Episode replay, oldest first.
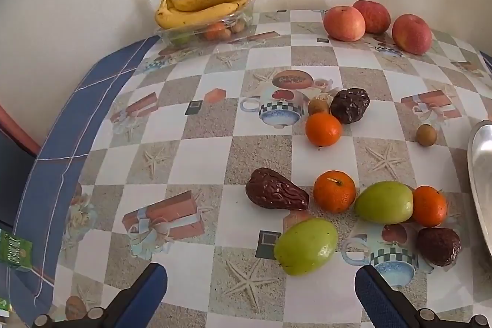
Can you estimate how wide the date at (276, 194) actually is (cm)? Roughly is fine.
3
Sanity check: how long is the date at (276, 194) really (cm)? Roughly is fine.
5
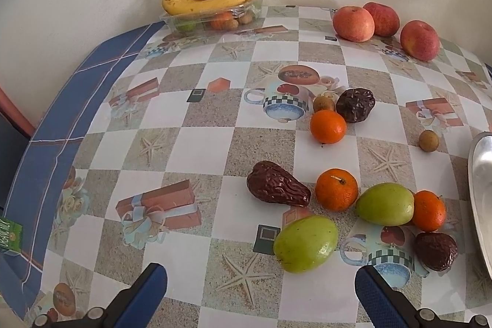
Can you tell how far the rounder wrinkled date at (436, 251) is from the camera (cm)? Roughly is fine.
14
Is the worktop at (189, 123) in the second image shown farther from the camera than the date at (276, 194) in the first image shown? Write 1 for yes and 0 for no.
1
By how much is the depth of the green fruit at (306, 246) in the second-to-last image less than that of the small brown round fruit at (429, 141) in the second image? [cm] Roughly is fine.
4
